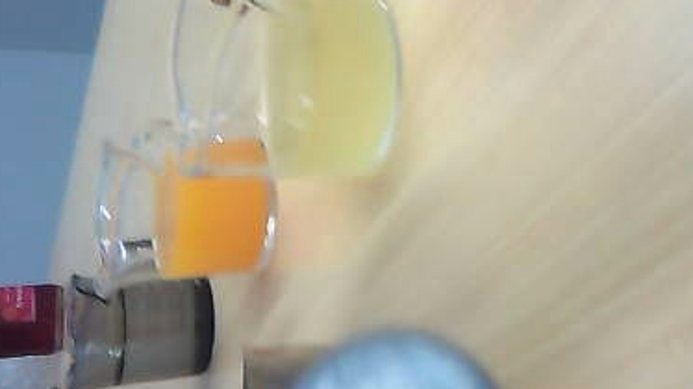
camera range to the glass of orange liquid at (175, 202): 32.6 centimeters
